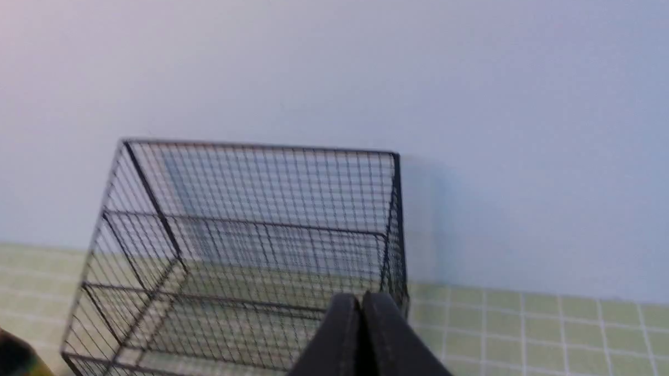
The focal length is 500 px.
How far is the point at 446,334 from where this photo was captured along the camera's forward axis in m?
0.649

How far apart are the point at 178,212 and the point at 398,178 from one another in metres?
0.349

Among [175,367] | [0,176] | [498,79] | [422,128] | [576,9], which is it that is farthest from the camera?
[0,176]

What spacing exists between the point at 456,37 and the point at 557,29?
0.293ft

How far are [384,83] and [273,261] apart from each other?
1.176ft

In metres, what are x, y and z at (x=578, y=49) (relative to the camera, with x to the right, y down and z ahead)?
(0.224, -0.127, 0.462)

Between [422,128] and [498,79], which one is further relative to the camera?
[422,128]

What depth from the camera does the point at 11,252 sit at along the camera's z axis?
2.890 ft

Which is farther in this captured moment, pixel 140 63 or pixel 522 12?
pixel 140 63

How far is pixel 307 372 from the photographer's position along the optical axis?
0.080 meters

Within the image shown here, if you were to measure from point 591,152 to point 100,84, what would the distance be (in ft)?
1.878

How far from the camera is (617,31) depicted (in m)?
0.445

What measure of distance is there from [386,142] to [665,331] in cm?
42.0

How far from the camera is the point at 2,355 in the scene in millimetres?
591

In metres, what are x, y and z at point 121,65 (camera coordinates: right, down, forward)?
(-0.249, -0.143, 0.597)

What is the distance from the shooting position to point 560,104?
0.503m

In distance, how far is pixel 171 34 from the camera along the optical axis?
55.1 cm

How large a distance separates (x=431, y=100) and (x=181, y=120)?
12.17 inches

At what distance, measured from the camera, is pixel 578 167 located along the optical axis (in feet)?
1.792

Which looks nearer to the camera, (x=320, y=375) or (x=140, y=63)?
(x=320, y=375)

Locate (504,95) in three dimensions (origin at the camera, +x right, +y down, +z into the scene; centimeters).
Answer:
(17.3, -9.4, 51.1)

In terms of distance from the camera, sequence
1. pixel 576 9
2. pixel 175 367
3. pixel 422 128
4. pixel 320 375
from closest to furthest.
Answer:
1. pixel 320 375
2. pixel 576 9
3. pixel 422 128
4. pixel 175 367

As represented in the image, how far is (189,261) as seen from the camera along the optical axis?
0.807 m
